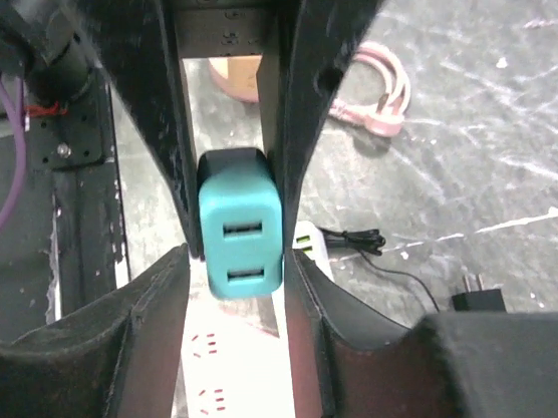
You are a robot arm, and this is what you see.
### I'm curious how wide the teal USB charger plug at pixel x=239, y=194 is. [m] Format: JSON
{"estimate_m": 0.025}

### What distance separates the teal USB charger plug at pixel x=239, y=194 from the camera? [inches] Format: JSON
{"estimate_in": 5.3}

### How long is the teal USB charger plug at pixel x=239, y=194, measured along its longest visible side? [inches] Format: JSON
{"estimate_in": 2.1}

